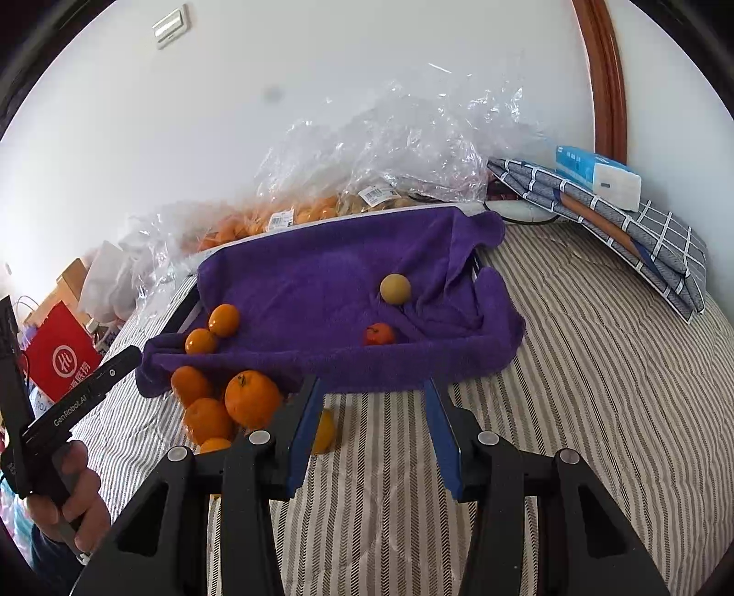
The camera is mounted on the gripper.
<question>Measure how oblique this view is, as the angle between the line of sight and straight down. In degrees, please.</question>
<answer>Roughly 52 deg</answer>
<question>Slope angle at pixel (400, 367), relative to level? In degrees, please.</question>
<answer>Roughly 77 deg</answer>
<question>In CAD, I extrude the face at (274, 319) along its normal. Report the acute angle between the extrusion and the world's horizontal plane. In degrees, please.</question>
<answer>Roughly 89 deg</answer>
